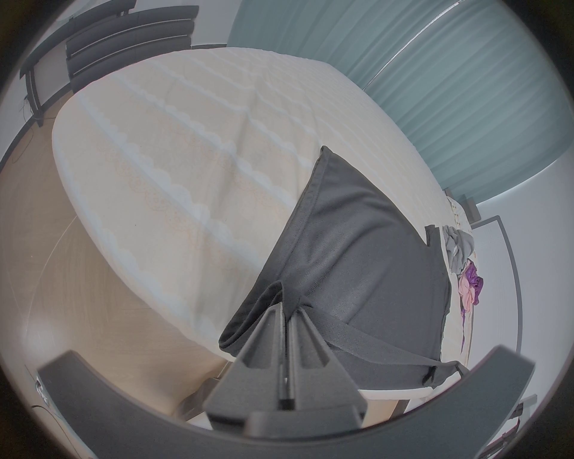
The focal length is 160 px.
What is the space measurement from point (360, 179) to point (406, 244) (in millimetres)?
170

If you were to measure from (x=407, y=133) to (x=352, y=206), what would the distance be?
156.1cm

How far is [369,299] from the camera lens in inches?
7.28

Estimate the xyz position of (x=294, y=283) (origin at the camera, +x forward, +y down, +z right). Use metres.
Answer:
(0.147, 0.052, 0.007)

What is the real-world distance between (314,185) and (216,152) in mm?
128

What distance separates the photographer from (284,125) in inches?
8.92

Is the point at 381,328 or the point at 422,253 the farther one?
the point at 422,253

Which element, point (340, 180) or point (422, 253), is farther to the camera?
point (422, 253)

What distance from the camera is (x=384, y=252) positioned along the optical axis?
0.231 metres

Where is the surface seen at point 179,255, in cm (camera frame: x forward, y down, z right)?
(11.4, 2.2, -9.0)

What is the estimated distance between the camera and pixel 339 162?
0.246m

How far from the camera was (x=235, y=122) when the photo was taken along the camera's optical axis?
0.181 meters

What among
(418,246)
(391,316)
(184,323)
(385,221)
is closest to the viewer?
(184,323)

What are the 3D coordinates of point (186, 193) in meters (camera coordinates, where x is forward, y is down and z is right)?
(0.130, -0.034, -0.095)

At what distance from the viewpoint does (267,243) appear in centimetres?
15.4

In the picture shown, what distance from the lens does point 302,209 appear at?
0.180 metres

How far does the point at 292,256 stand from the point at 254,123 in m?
0.193

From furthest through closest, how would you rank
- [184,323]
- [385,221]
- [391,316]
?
1. [385,221]
2. [391,316]
3. [184,323]

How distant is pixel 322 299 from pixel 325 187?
145mm

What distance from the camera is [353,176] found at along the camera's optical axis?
25.0 cm

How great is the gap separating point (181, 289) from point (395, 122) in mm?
1756

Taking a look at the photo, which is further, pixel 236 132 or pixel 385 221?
pixel 385 221

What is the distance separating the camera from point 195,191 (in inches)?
5.29
